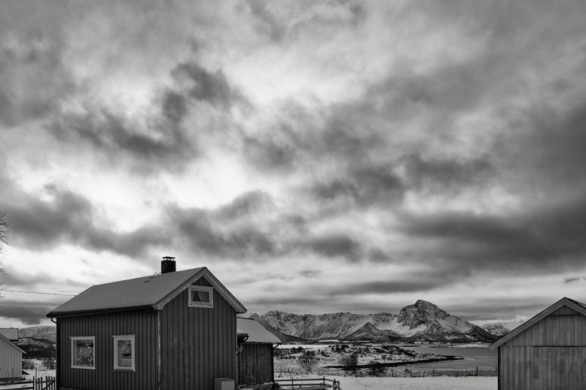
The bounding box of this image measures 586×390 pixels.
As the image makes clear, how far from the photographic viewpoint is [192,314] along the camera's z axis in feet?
83.5

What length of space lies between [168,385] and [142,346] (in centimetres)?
196

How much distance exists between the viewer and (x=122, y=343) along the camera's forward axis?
25388 millimetres

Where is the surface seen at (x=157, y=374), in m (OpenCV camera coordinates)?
(-5.69, 7.48, 23.54)

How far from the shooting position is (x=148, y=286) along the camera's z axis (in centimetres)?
2649

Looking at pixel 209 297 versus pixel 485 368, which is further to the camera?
pixel 485 368

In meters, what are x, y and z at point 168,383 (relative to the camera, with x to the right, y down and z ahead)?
(-5.31, 7.93, 23.85)

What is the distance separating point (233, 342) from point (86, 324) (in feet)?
24.0

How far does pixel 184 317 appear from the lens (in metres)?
25.0

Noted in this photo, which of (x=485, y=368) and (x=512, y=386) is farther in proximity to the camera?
(x=485, y=368)

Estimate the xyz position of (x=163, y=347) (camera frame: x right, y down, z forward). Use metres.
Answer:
(-5.55, 6.44, 23.86)

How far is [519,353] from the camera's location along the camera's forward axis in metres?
29.0

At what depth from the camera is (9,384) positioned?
129ft

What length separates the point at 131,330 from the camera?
2486 cm

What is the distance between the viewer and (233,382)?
26.4m

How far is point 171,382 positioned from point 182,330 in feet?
7.16

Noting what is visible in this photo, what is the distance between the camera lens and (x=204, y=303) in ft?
86.0

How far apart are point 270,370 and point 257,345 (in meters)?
2.36

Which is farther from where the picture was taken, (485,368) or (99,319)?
(485,368)

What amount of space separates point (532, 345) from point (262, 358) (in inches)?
580

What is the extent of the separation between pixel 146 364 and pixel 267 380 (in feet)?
43.1
